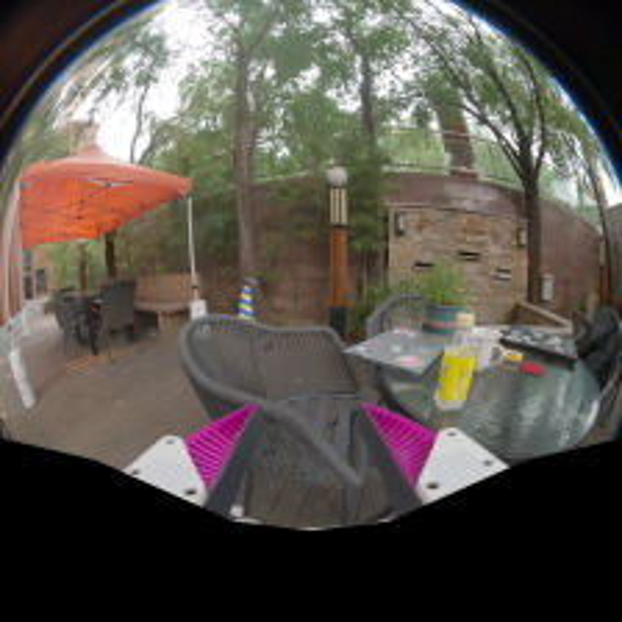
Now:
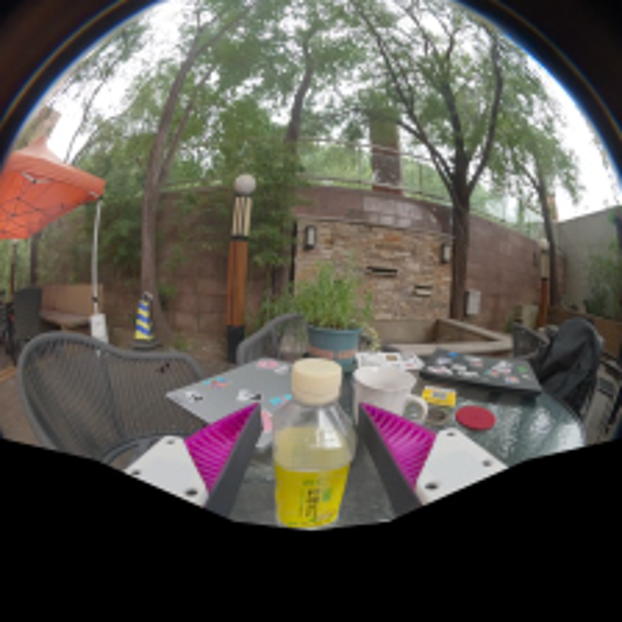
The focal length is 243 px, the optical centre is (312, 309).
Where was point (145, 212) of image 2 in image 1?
[240, 205]
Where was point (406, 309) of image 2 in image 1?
[490, 292]
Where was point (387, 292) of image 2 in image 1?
[473, 276]
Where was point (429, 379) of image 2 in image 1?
[507, 345]
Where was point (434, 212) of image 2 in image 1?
[509, 195]
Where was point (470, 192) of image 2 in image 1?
[537, 176]
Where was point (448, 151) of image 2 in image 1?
[511, 134]
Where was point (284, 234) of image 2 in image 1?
[378, 221]
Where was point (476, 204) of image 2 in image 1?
[543, 186]
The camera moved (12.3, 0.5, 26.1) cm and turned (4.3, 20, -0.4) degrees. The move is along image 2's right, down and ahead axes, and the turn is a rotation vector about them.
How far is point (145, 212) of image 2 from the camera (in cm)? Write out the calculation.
In image 1: (240, 205)
Lens distortion: too large to triangulate
Depth by eye ≈ 228.3 cm
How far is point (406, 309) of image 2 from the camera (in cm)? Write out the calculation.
In image 1: (490, 292)
Lens distortion: too large to triangulate
Depth by eye ≈ 368.2 cm
